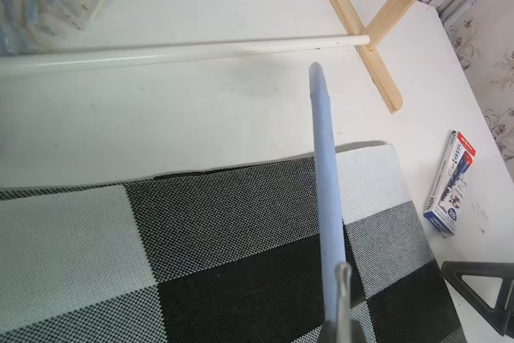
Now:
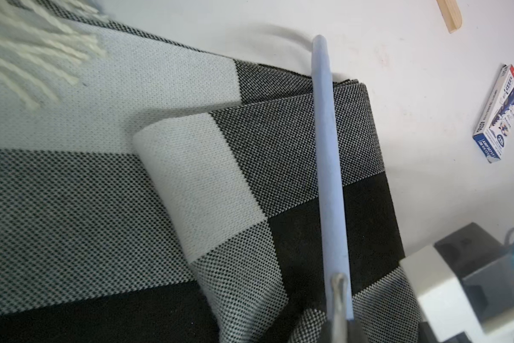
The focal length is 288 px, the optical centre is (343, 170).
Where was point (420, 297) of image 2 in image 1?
moved
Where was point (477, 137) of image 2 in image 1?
[427, 215]
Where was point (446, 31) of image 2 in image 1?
[388, 113]
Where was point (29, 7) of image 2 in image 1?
out of view
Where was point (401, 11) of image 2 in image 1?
[338, 105]
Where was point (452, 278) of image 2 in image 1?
moved
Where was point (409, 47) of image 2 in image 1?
[347, 139]
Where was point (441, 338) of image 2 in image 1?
moved
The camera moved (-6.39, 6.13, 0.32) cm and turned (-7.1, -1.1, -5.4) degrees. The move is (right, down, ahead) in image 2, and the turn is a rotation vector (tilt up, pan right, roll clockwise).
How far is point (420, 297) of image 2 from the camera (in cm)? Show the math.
Match in image 1: it moved, so can't triangulate
Depth by eye ≈ 12.5 cm
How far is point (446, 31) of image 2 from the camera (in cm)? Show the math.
Match in image 1: (388, 113)
Lens distortion: small, but non-square pixels can throw off triangulation
Depth by eye ≈ 41.2 cm
